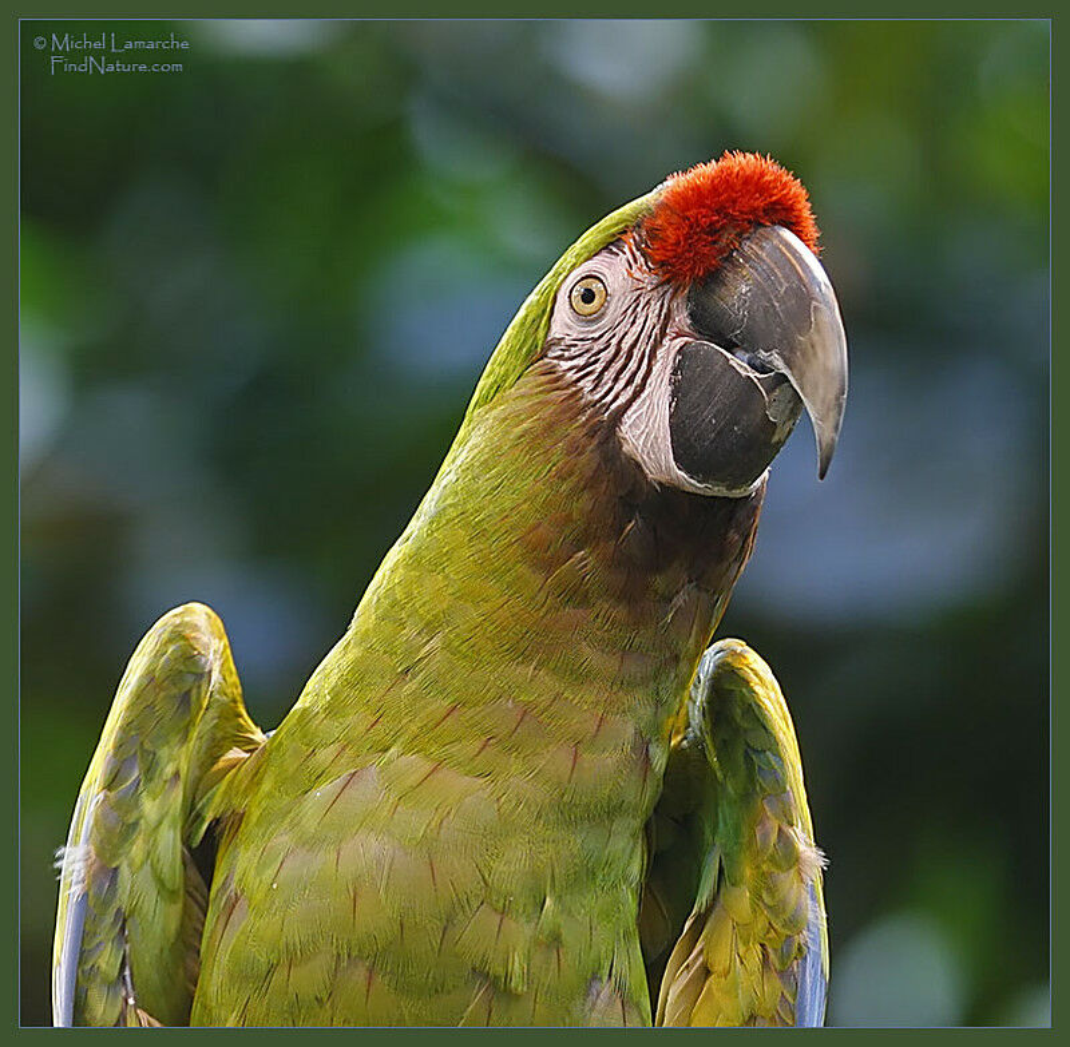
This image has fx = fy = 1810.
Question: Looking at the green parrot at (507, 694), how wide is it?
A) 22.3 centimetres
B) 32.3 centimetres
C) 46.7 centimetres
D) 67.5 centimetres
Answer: A

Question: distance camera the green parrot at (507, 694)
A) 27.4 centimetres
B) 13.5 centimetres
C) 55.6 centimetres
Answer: C

